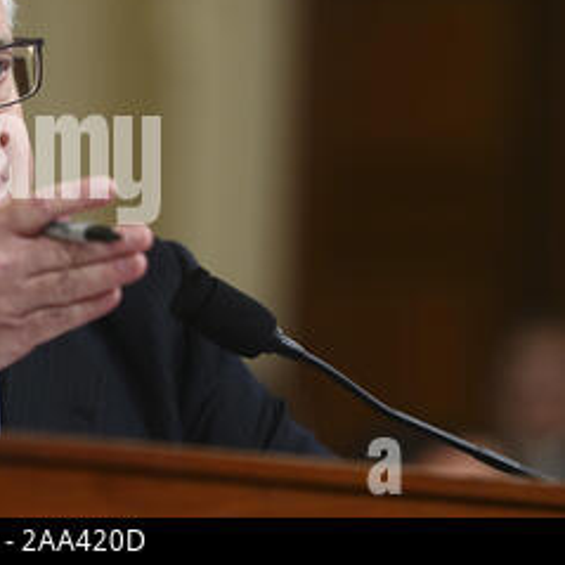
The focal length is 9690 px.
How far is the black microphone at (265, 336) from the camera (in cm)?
512.3
